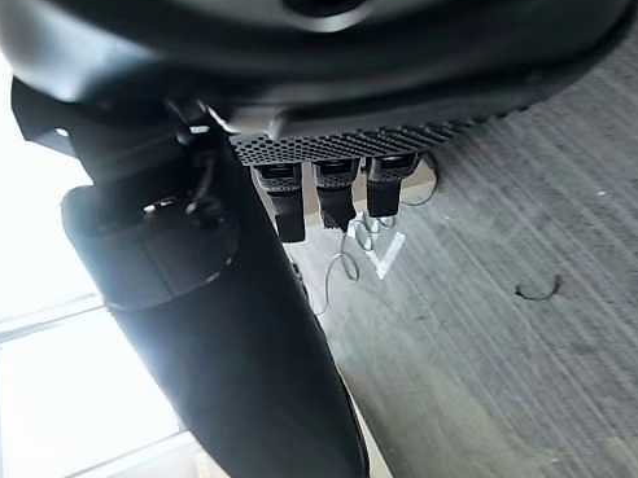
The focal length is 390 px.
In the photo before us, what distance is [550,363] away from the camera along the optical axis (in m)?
0.952

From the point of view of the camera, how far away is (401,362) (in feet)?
5.230

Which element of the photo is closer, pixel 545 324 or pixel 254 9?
pixel 254 9

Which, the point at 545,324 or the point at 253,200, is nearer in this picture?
the point at 253,200

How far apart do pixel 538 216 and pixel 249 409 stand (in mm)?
949

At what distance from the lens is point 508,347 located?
105.9cm

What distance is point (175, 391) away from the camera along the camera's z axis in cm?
7.5

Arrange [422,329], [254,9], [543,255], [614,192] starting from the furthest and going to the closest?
1. [422,329]
2. [543,255]
3. [614,192]
4. [254,9]

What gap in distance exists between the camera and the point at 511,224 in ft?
3.146

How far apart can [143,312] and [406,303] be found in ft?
4.714

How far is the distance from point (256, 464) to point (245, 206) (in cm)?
5.8

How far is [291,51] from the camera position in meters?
0.049

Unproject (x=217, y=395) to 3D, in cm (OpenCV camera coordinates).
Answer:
(-2.0, 3.2, 7.6)

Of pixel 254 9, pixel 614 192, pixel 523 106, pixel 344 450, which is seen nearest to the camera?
pixel 254 9

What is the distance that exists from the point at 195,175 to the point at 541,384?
114.1cm

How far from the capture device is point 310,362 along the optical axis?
8.2cm

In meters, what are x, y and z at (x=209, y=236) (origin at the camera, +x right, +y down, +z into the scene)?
(-0.018, 0.000, 0.065)

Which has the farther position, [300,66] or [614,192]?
[614,192]

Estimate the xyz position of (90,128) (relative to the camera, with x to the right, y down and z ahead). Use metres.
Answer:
(-0.033, -0.016, 0.055)

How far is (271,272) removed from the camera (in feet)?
0.245

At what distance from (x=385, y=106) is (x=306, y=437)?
6.8cm

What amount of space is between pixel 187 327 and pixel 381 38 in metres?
0.055

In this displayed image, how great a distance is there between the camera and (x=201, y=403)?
76 mm
